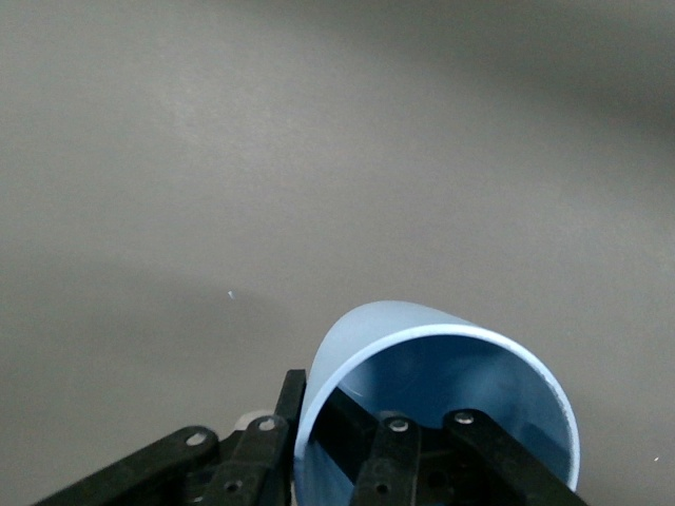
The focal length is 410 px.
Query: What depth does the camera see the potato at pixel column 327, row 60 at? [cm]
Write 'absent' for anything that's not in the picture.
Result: absent
Query: What's the camera depth reading for the cup at pixel column 432, row 407? [cm]
Write 'absent' for anything that's not in the picture.
Result: It's 20.4 cm away.
